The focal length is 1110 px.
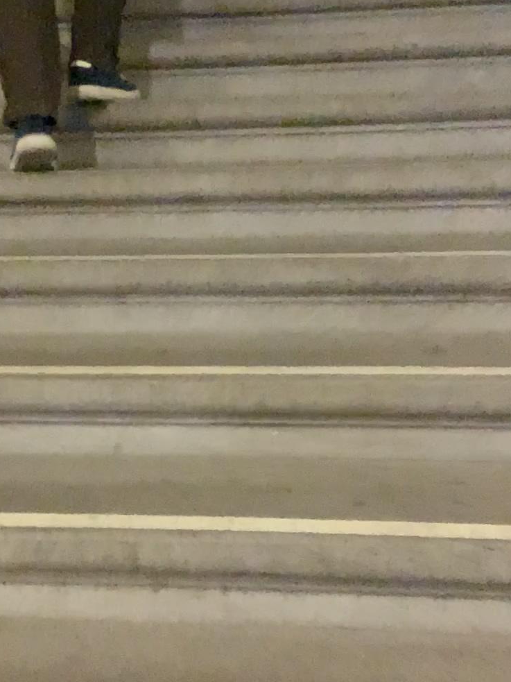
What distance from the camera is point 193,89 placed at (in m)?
2.84

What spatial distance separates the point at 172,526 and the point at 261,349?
1.53 ft

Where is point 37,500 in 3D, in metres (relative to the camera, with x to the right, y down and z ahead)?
(-0.34, 0.25, 1.73)

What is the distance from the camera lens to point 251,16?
10.1 feet

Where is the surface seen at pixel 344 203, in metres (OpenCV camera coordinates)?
(0.19, -0.29, 2.40)

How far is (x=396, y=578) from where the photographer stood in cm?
157

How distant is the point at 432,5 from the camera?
3045 millimetres

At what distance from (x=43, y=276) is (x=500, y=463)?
99 centimetres

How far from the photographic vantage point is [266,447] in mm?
1856

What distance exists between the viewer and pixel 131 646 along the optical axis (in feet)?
5.06

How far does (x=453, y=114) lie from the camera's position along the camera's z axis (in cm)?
264

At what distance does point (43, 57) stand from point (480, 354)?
1.30 meters

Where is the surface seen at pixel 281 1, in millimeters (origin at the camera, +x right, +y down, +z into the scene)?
(75, -961, 3147)

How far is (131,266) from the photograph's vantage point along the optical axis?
2250 millimetres

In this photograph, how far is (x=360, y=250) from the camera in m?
2.24
